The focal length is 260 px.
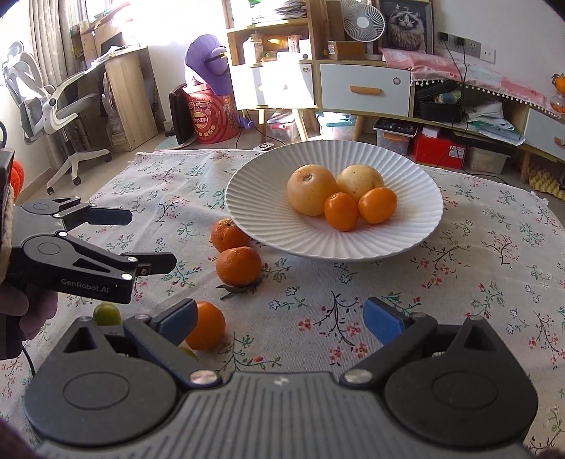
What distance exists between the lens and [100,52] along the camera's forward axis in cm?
142.1

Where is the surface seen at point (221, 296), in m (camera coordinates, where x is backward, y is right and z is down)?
(-0.217, -0.049, 0.048)

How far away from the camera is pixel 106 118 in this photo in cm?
141.6

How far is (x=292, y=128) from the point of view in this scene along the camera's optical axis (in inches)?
45.60

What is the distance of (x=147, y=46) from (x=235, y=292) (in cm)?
188.3

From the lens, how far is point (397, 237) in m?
0.193

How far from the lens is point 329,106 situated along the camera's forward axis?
975mm

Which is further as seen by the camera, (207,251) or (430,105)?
(430,105)

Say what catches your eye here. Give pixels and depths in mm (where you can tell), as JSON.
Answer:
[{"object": "white ribbed plate", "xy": [406, 244], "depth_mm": 176}, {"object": "office chair", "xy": [46, 102]}, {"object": "small green fruit", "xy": [106, 313]}, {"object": "smaller orange", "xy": [207, 330], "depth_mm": 169}]

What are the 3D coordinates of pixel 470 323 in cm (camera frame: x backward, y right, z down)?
(-6.9, 6.5, 2.9)

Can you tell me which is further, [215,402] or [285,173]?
[285,173]

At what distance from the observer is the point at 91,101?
122.9cm

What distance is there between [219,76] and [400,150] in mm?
908

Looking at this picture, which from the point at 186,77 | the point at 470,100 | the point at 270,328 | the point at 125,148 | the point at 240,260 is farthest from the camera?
the point at 125,148

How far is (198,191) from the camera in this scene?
1.140ft

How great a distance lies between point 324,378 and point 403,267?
18.1cm

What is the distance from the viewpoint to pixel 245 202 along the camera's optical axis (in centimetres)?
24.4

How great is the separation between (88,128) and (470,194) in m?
2.345
